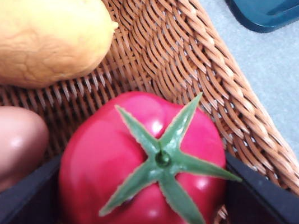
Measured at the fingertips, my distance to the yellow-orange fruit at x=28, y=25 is 9 centimeters.
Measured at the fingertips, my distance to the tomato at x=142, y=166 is 4 centimeters.
